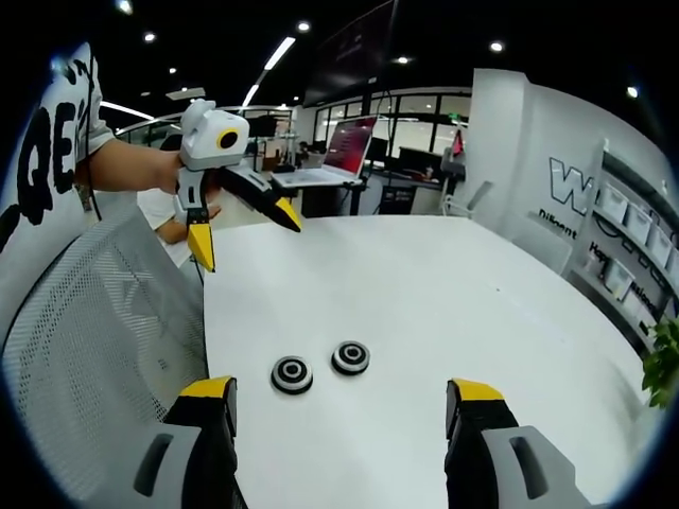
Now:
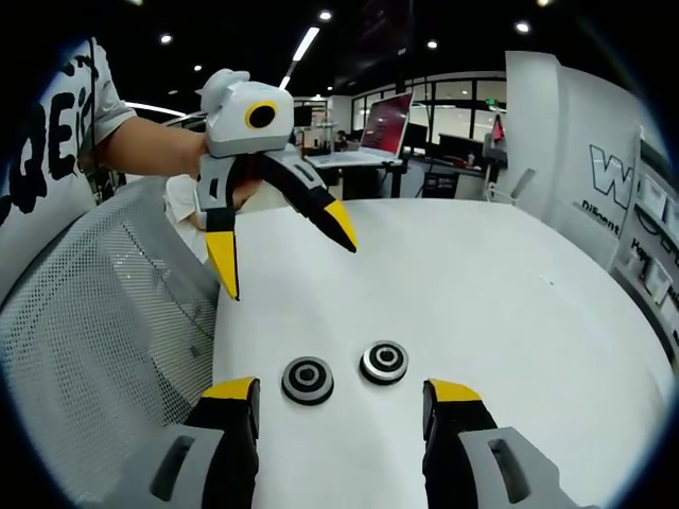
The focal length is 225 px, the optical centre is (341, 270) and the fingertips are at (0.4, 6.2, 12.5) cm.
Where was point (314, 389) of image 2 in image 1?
[298, 380]
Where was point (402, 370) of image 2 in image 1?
[365, 363]
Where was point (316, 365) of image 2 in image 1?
[298, 362]
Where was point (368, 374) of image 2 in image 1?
[339, 367]
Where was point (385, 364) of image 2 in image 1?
[352, 358]
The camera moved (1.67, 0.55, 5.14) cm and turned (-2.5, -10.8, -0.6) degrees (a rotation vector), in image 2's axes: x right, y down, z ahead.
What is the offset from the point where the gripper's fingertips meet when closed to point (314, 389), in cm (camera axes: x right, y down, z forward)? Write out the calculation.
In image 1: (298, 380)
Lens distortion: too large to triangulate
Depth: about 16.3 cm
Right of the camera: about -2.2 cm
Down from the camera: about 9.7 cm
From the fingertips = (right, down, depth) - fingertips = (-2.2, 9.7, 16.3) - (0.4, 6.2, 12.5) = (-2.6, 3.5, 3.8) cm
Between the fingers? no
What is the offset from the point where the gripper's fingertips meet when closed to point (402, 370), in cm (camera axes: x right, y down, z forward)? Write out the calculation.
In image 1: (365, 363)
Lens distortion: too large to triangulate
Depth: about 17.8 cm
Right of the camera: about 5.3 cm
Down from the camera: about 8.8 cm
From the fingertips = (right, down, depth) - fingertips = (5.3, 8.8, 17.8) - (0.4, 6.2, 12.5) = (4.9, 2.6, 5.3) cm
Between the fingers? no
